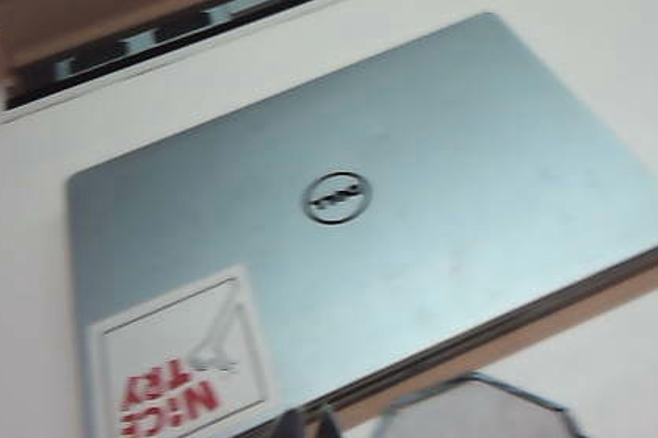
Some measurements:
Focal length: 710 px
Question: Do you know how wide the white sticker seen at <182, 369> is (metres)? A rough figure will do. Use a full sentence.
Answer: The white sticker seen at <182, 369> measures 0.09 m across.

